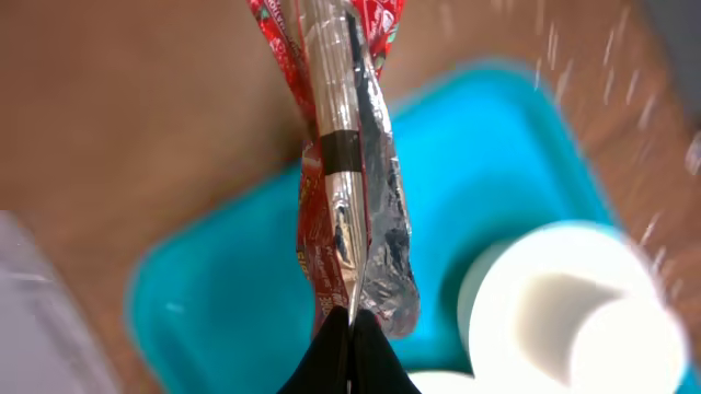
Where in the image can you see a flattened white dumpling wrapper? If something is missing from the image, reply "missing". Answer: missing
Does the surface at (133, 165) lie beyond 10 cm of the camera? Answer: Yes
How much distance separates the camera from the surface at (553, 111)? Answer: Around 23.9 cm
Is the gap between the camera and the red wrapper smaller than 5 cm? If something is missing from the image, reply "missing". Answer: No
